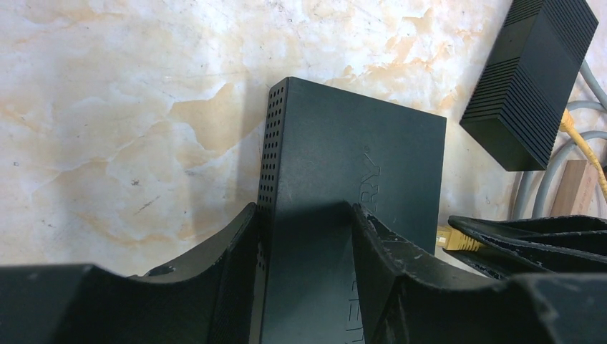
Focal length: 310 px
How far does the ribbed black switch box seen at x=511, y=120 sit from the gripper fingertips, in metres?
0.152

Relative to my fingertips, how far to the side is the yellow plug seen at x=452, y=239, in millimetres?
90 right

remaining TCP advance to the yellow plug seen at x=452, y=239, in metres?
0.011

